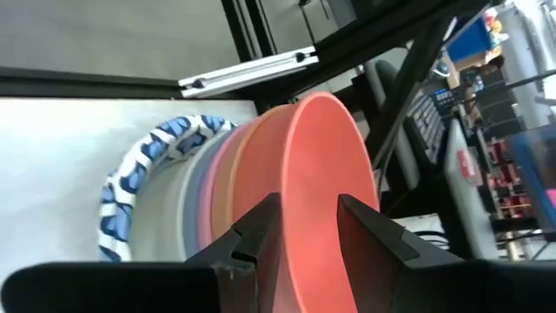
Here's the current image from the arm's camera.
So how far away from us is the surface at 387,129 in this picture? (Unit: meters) 0.279 m
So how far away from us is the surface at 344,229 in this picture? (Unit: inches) 3.6 in
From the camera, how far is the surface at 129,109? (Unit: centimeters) 24.2 cm
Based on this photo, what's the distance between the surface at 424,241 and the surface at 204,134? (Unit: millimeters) 194 mm
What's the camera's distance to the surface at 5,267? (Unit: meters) 0.163 m
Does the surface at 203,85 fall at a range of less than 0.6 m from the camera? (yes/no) yes
